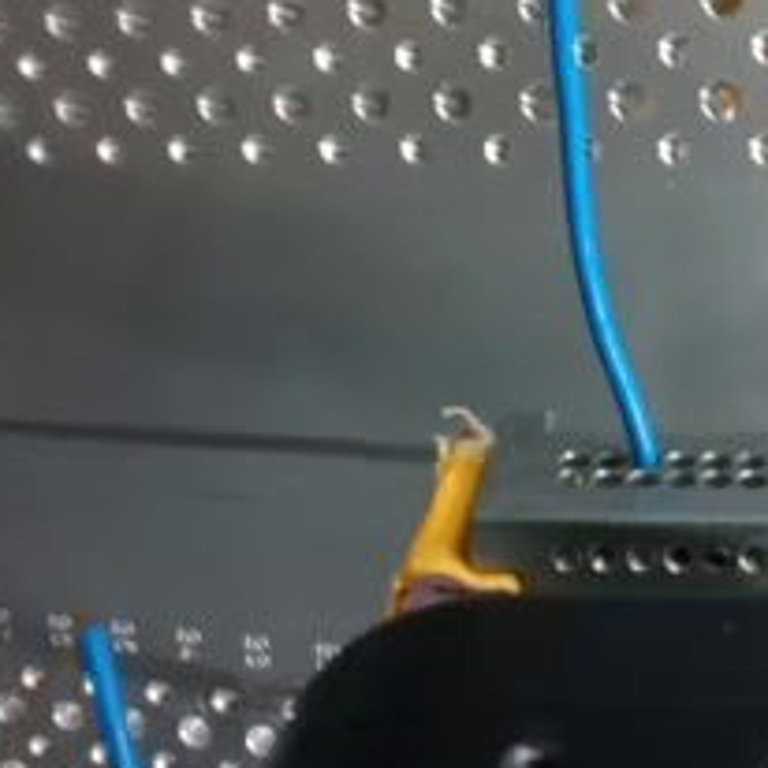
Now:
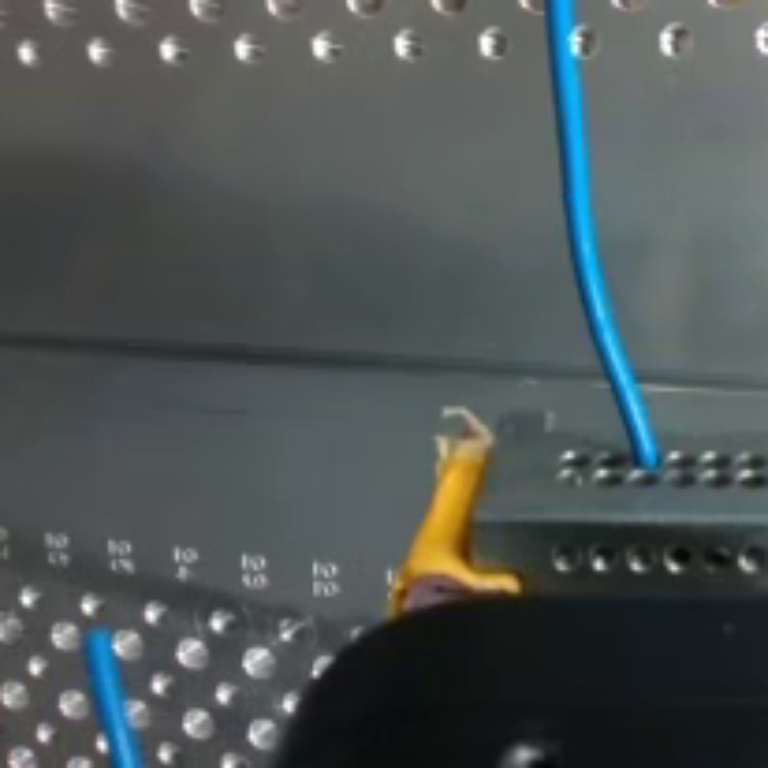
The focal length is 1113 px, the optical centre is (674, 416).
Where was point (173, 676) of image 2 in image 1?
[176, 755]
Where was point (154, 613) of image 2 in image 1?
[157, 692]
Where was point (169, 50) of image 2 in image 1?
[178, 149]
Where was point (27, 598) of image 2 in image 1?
[29, 678]
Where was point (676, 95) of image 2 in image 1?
[674, 198]
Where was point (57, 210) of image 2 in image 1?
[64, 301]
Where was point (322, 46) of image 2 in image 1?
[330, 148]
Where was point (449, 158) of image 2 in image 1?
[454, 255]
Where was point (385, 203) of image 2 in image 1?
[391, 297]
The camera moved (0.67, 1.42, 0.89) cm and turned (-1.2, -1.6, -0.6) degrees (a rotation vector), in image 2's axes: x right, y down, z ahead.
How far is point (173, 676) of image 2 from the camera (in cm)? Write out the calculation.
Same point in image 1: (176, 755)
Lens distortion: small
With the camera's turn undone = (176, 755) rotated by (1.2, 1.6, 0.6) degrees = (212, 721)
Shift in y = 721 − 676 = 45 px
Pixels from centre = 721 − 416 = 305 px
Depth = (focal length × move down − pixels from centre × move ahead) ÷ shift = (1113 × 1.42 − 305 × 0.89) ÷ 45 = (1580.46 − 271.45) ÷ 45 = 1309.01 ÷ 45 = 29.1 cm
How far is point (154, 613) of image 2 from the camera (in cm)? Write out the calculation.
Same point in image 1: (157, 692)
Lens distortion: small
With the camera's turn undone = (157, 692) rotated by (1.2, 1.6, 0.6) degrees = (194, 659)
Shift in y = 659 − 613 = 46 px
Pixels from centre = 659 − 416 = 243 px
Depth = (focal length × move down − pixels from centre × move ahead) ÷ shift = (1113 × 1.42 − 243 × 0.89) ÷ 46 = (1580.46 − 216.27) ÷ 46 = 1364.19 ÷ 46 = 29.7 cm
